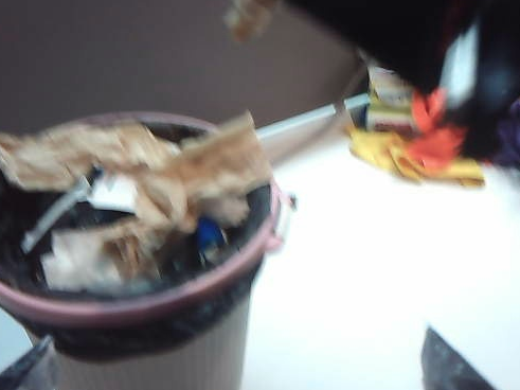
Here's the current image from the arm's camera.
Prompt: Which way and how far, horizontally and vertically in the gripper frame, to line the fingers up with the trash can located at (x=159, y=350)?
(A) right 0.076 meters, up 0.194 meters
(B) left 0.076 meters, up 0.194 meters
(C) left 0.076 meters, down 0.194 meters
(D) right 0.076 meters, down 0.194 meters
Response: (C)

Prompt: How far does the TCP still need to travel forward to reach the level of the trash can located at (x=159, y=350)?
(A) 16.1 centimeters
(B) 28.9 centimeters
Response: (A)

